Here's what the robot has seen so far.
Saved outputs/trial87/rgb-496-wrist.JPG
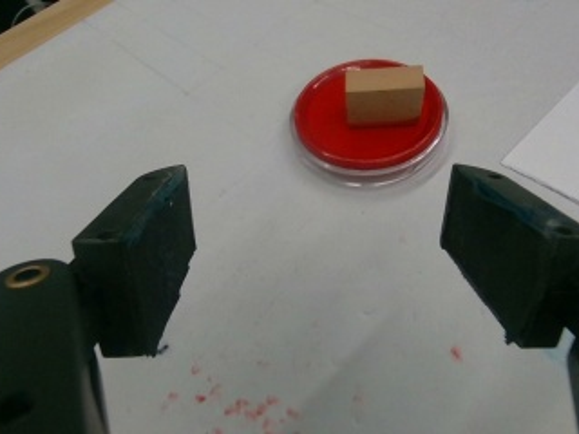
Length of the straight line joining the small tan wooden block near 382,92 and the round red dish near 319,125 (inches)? approximately 1.5 inches
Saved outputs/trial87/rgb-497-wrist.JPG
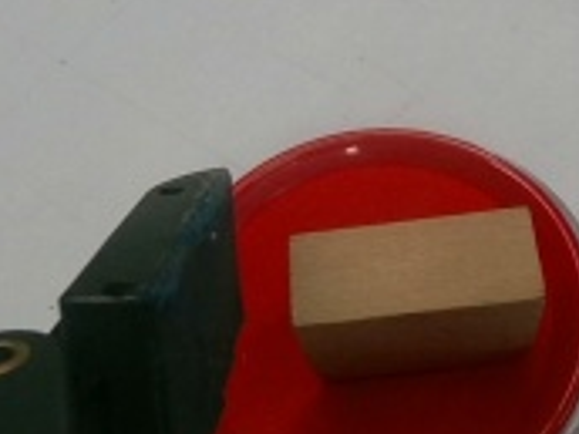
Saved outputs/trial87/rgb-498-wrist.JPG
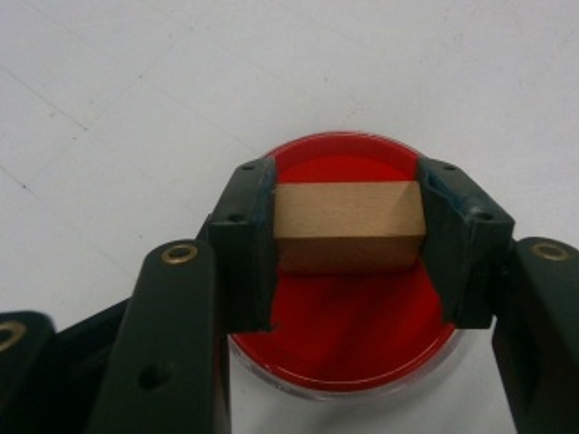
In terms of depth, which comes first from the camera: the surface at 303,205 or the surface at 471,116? the surface at 303,205
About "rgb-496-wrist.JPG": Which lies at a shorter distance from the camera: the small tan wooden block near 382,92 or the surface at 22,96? the small tan wooden block near 382,92
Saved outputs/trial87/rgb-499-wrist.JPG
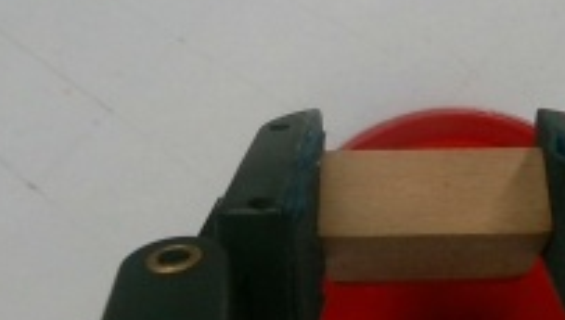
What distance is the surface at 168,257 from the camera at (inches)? approximately 2.9 inches
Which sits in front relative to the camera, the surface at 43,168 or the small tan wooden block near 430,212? the small tan wooden block near 430,212
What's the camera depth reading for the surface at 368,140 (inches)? approximately 5.6 inches
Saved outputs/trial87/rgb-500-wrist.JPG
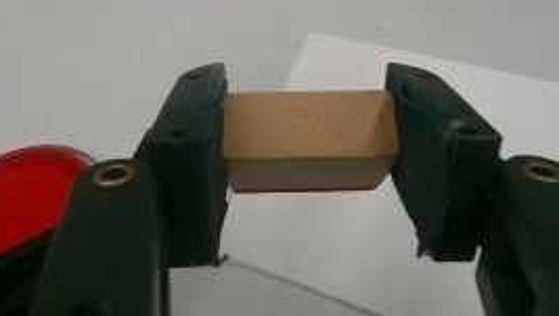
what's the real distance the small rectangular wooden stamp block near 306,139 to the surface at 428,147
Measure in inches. approximately 0.9 inches
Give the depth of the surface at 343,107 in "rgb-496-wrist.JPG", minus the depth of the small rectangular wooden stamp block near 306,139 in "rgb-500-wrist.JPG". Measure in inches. 4.8 inches
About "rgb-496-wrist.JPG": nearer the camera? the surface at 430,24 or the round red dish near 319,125 the round red dish near 319,125
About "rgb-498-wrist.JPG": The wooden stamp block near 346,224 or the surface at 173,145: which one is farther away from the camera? the surface at 173,145
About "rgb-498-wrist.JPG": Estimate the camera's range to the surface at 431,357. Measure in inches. approximately 3.8 inches
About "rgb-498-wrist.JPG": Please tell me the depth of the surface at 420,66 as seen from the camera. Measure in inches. approximately 5.7 inches
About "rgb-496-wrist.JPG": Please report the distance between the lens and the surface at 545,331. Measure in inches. approximately 3.1 inches
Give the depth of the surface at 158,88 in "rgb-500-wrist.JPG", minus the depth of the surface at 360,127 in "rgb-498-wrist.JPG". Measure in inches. 2.5 inches
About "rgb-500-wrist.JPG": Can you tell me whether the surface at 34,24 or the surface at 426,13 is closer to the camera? the surface at 426,13
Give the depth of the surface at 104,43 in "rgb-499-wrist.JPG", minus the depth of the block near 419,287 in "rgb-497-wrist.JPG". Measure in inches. 4.1 inches
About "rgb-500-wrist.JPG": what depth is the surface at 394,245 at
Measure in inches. approximately 6.3 inches
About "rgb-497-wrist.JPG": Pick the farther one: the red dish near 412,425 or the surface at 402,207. the surface at 402,207
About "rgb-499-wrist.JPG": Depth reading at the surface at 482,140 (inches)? approximately 5.4 inches
